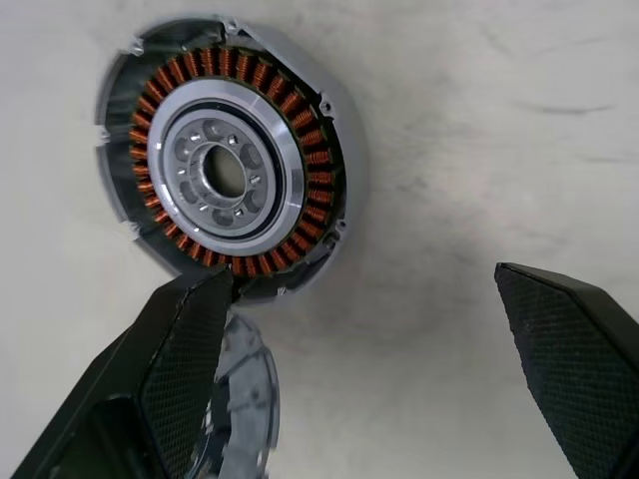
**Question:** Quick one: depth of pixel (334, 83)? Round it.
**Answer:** ~0.12 metres.

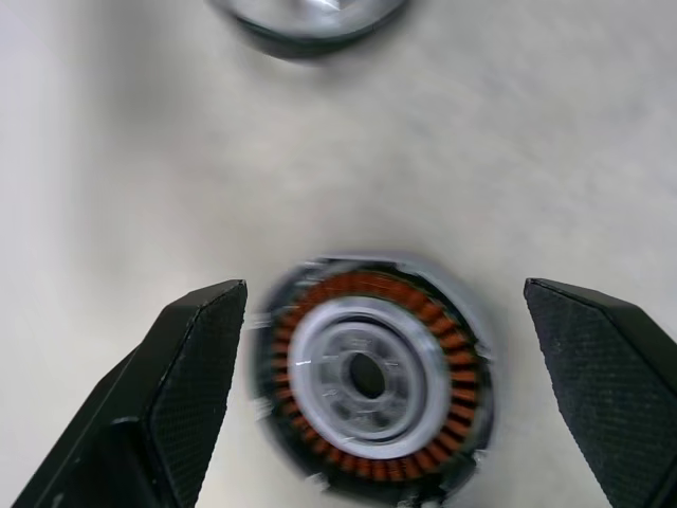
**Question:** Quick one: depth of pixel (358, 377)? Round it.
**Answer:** ~0.14 metres.

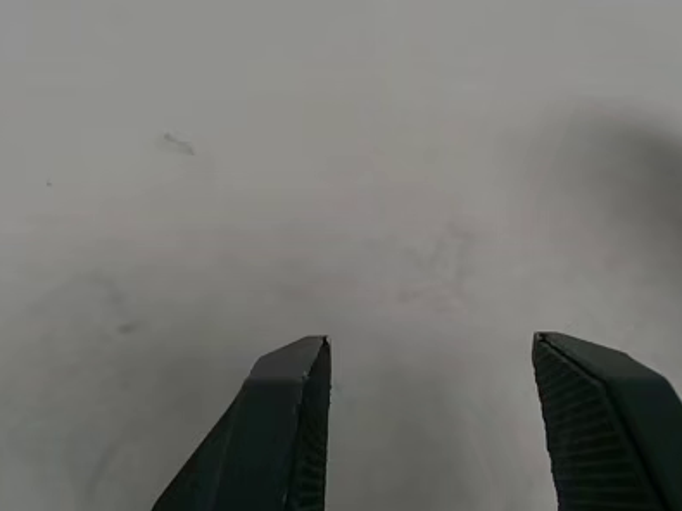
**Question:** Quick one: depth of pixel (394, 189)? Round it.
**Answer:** ~0.17 metres.

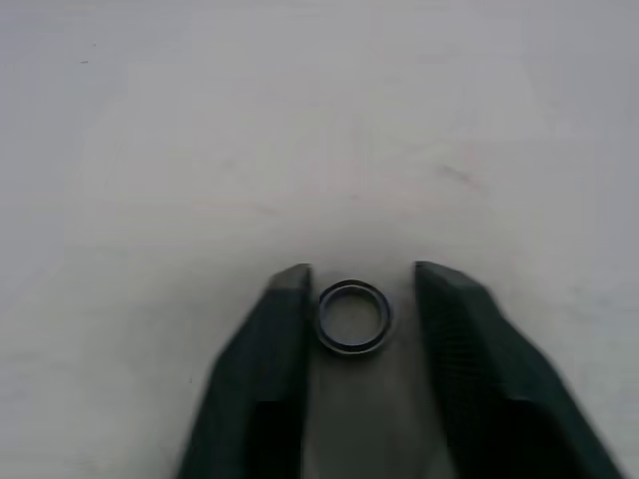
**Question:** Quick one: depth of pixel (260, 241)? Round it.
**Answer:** ~0.11 metres.

